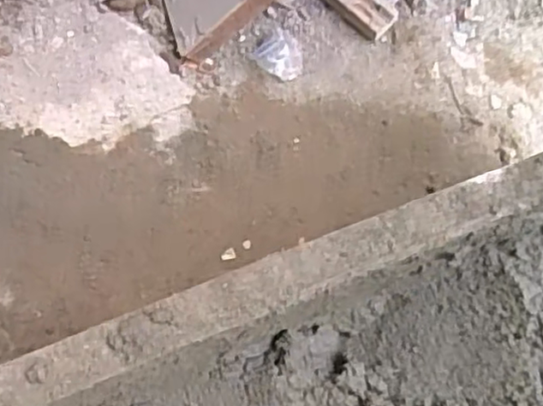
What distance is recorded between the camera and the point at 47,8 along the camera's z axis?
1098 millimetres

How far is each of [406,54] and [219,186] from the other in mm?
402

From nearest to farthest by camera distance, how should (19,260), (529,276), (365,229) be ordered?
(365,229) < (529,276) < (19,260)

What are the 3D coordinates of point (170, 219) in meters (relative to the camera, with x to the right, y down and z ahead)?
(-0.150, 0.024, 1.010)

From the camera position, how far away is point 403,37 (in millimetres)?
1193

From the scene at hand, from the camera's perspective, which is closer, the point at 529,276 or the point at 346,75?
the point at 529,276

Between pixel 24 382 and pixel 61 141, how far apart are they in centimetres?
52.6

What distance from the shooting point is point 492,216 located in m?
0.700

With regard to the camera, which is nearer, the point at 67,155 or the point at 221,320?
the point at 221,320

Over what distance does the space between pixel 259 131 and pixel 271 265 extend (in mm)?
511

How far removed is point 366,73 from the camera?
116.7cm

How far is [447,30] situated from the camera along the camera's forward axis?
1.218 m

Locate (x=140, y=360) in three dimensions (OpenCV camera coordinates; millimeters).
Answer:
(-113, 136, 583)

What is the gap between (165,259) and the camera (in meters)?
0.992

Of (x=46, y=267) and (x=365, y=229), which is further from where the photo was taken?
(x=46, y=267)

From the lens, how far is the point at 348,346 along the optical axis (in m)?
0.839

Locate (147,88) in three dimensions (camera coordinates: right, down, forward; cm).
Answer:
(-19.9, -18.4, 108.6)

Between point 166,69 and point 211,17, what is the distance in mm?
116

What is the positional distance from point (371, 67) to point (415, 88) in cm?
8.1

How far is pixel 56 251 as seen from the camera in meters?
0.941

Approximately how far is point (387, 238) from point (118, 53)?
2.039 ft

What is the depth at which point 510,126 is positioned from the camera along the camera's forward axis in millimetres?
1211

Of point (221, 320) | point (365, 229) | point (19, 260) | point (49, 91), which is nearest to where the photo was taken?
point (221, 320)
